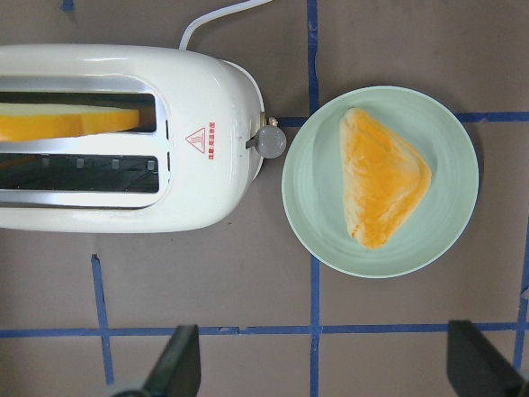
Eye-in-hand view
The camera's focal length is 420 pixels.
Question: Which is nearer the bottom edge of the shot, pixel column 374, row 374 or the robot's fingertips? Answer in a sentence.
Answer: Pixel column 374, row 374 is nearer the bottom of the shot than the robot's fingertips.

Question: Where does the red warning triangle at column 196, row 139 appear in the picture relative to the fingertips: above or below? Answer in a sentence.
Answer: In the picture, the red warning triangle at column 196, row 139 is above the fingertips.

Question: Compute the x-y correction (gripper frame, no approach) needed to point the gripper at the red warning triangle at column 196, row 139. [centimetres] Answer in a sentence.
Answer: Aligning the claw with the red warning triangle at column 196, row 139 in the gripper frame takes 7.5 centimetres left and 7.5 centimetres up.

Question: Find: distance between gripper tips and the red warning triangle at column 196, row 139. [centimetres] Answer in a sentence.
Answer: The gap from the gripper tips to the red warning triangle at column 196, row 139 is around 16.6 centimetres.

